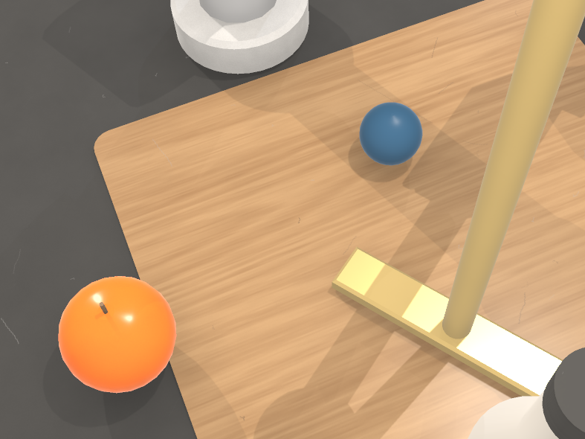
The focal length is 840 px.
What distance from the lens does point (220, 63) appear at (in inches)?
24.50

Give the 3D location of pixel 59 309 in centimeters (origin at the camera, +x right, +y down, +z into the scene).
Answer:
(-15.0, 5.8, 54.0)

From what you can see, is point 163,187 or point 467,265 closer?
point 467,265

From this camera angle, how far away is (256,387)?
506 mm

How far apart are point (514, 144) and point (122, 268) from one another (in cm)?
30.4

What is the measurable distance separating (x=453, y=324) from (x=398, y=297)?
0.141 feet

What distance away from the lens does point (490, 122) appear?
0.599 metres

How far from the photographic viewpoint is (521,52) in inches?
11.68

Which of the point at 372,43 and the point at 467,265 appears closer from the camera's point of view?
the point at 467,265

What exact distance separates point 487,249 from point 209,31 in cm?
29.7

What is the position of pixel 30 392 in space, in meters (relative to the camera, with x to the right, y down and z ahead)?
(-0.160, 0.106, 0.513)

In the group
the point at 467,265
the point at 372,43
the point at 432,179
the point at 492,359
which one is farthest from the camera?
the point at 372,43

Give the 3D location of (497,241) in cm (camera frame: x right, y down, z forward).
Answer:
(9.8, 1.0, 40.1)

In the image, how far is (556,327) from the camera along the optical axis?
0.518m

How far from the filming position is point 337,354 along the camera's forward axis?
51.5 cm

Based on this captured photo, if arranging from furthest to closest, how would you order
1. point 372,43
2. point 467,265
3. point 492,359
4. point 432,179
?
point 372,43, point 432,179, point 492,359, point 467,265

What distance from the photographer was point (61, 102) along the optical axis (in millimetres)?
627

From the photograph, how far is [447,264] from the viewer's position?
1.781 feet

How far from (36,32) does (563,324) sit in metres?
0.451

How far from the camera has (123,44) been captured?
654 mm

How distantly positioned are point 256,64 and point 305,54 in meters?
0.042

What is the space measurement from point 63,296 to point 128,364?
103 mm
